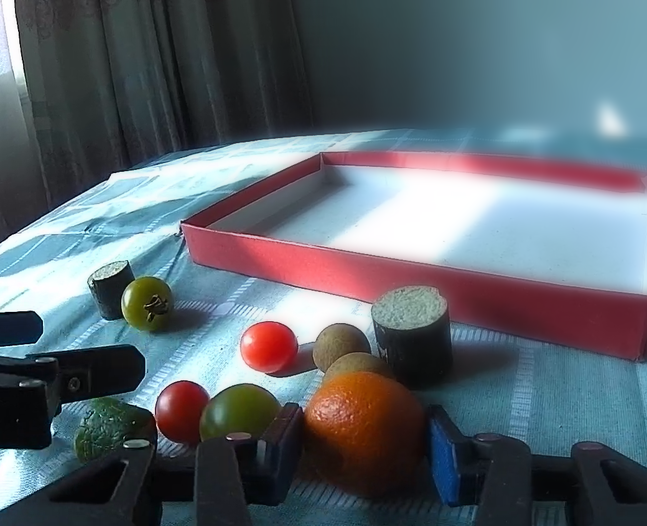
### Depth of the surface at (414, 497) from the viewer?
Depth: 14.1 centimeters.

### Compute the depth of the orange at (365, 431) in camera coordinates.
Approximately 11.8 centimeters.

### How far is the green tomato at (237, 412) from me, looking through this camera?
It's 13.6 centimeters away.

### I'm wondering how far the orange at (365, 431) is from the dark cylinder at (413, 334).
I'd say 7.2 centimeters.

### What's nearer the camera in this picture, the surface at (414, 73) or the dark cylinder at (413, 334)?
The dark cylinder at (413, 334) sits closer.

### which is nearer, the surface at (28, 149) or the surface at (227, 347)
The surface at (227, 347) is the nearer one.

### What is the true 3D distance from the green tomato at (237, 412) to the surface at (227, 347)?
approx 11.7 centimeters

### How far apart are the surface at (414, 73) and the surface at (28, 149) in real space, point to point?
That's roughly 97.0 centimeters.

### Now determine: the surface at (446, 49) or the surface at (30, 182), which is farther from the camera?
The surface at (446, 49), by depth.

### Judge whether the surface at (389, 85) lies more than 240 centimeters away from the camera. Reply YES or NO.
NO

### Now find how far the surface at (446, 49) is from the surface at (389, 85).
roughly 20.6 centimeters

